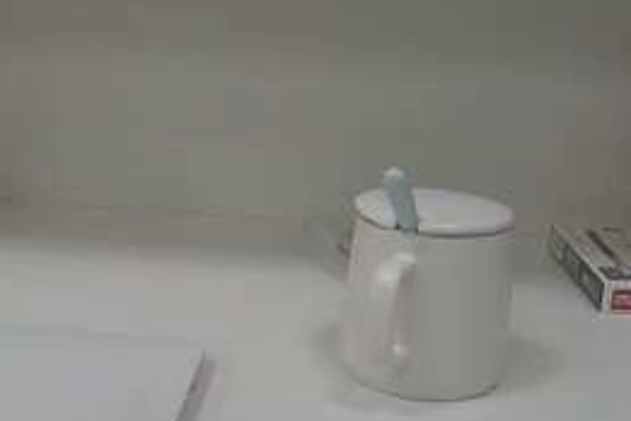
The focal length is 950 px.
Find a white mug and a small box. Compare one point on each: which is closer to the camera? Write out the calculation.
White mug: pixel (426, 306), depth ≈ 48.3 cm
Small box: pixel (615, 269), depth ≈ 64.5 cm
Comparison: 48.3 < 64.5
Closer: white mug
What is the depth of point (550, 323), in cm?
61.1
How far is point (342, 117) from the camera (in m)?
0.79
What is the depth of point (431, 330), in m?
0.49
